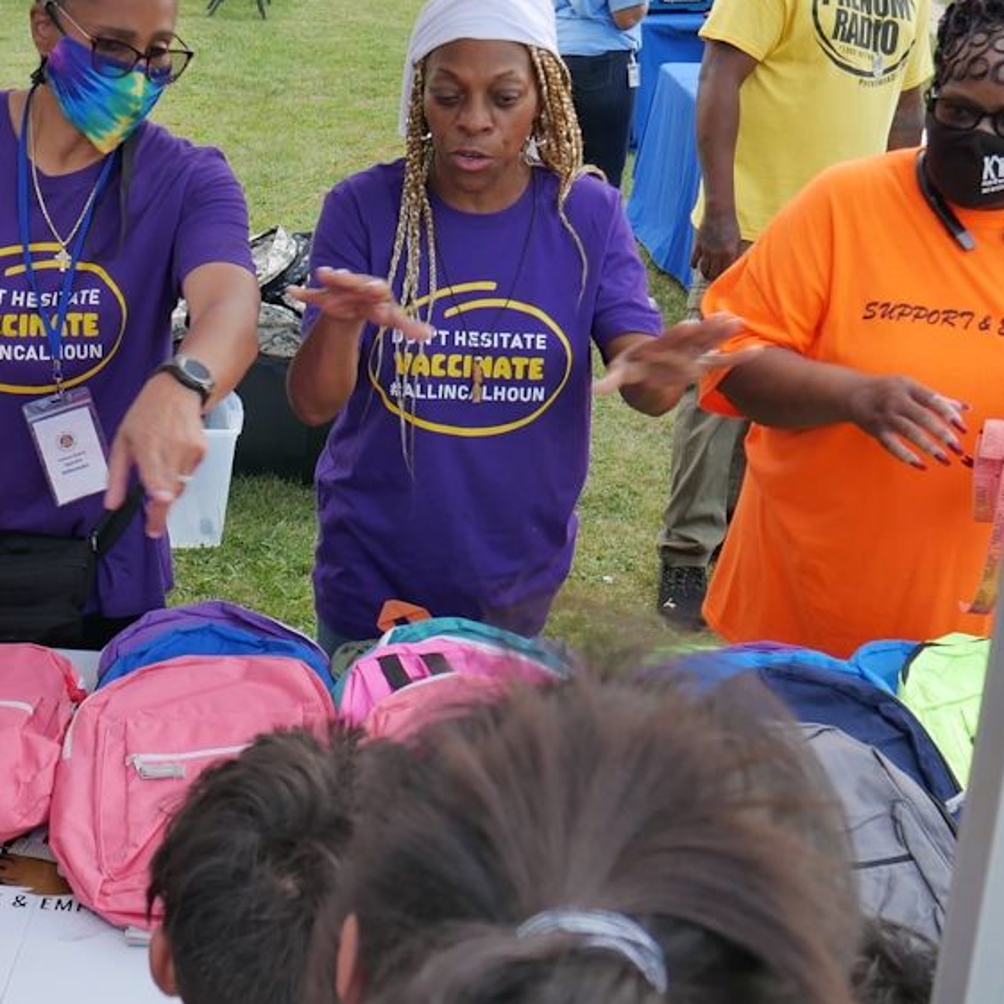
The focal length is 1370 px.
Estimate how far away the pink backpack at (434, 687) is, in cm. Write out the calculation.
Opposite edges: (338, 712), (556, 675)
Physical size ≈ 31.8 cm
Size in pixels = √((556 - 338)² + (712 - 675)²) = 221 px
Distance from the camera = focal length × physical size / size in pixels = 1370 × 31.8 / 221 = 197.1 cm
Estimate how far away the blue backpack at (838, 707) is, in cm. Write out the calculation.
Opposite edges: (685, 651), (960, 793)
Physical size ≈ 43.1 cm
Size in pixels = √((960 - 685)² + (793 - 651)²) = 309 px
Distance from the camera = focal length × physical size / size in pixels = 1370 × 43.1 / 309 = 191.1 cm
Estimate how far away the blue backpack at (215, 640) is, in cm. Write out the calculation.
Opposite edges: (100, 654), (328, 656)
Physical size ≈ 37.1 cm
Size in pixels = √((328 - 100)² + (656 - 654)²) = 228 px
Distance from the camera = focal length × physical size / size in pixels = 1370 × 37.1 / 228 = 222.9 cm
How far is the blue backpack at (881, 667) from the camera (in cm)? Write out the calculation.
Opposite edges: (849, 657), (901, 685)
Physical size ≈ 9.0 cm
Size in pixels = √((901 - 849)² + (685 - 657)²) = 59 px
Distance from the camera = focal length × physical size / size in pixels = 1370 × 9.0 / 59 = 209.0 cm
